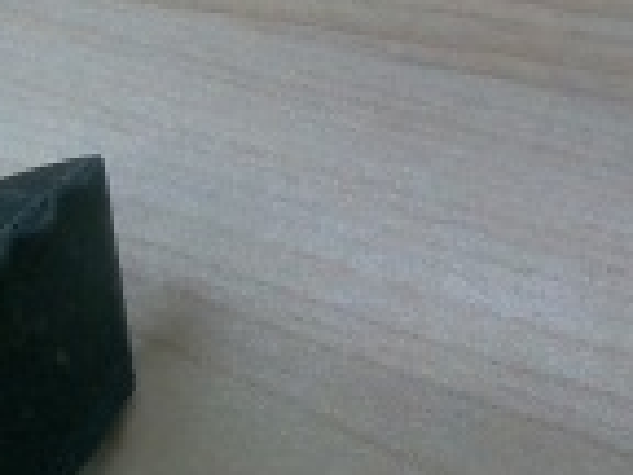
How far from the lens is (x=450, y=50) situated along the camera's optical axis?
0.362 ft

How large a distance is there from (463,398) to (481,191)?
2.2 cm

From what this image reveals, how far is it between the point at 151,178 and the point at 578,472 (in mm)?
56

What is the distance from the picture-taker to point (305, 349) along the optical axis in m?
0.102

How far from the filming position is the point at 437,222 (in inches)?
4.08

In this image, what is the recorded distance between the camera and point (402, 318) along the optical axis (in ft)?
0.330

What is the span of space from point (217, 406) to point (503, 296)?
31 millimetres

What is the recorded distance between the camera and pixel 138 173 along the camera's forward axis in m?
0.113

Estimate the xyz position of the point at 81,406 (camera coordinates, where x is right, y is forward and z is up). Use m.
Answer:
(-0.018, 0.084, -0.013)

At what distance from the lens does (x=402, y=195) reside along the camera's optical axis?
105 millimetres

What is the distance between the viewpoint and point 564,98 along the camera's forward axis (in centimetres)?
10.6

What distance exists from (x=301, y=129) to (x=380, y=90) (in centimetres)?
1.0

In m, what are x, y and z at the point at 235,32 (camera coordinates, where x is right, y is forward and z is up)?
(-0.009, 0.117, 0.025)

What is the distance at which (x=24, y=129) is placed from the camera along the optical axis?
0.117 metres

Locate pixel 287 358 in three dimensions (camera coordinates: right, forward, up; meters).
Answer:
(-0.002, 0.102, -0.012)

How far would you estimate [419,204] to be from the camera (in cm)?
10.5

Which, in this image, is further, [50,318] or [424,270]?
[424,270]

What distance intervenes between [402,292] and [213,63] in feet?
0.120

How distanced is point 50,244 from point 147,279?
0.030m

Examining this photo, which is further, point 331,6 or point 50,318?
point 331,6
